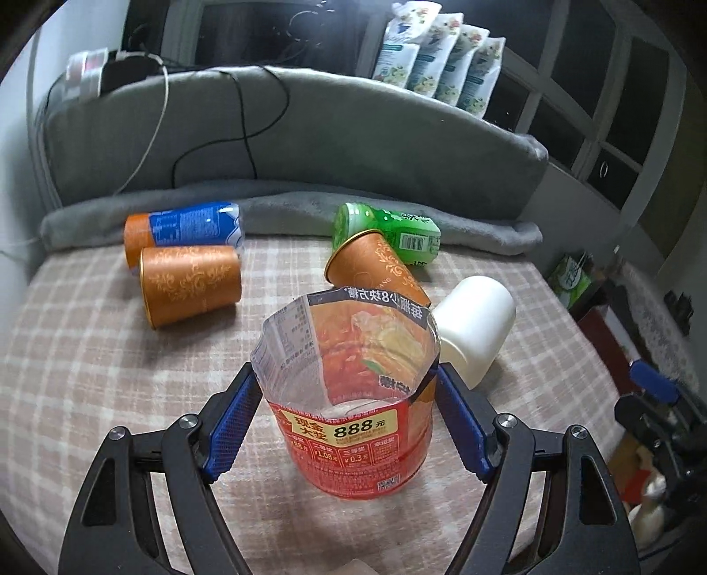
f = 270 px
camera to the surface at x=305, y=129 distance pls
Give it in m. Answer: 0.281
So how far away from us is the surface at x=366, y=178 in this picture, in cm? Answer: 34.9
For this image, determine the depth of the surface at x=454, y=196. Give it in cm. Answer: 39.7
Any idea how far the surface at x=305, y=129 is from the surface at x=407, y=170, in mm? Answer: 154
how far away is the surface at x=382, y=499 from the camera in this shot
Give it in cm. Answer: 15.0
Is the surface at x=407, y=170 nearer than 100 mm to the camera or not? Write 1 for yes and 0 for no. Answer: 0
